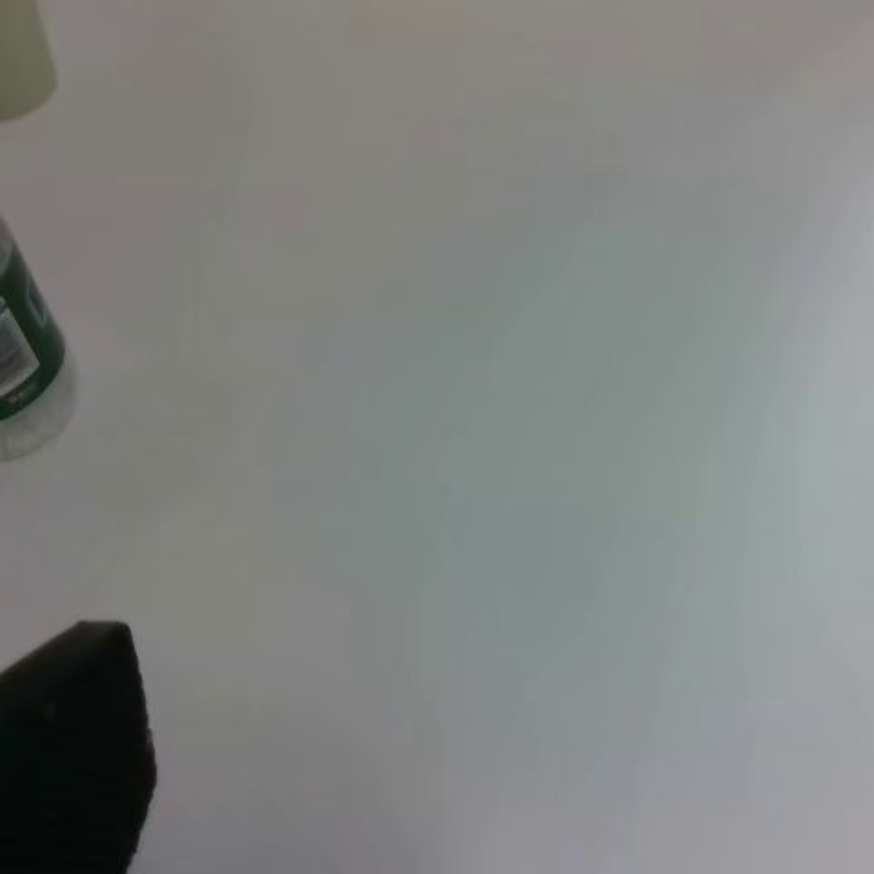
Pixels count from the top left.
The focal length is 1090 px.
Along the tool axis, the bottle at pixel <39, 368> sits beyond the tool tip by 27 cm.
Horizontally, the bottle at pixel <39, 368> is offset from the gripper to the left.
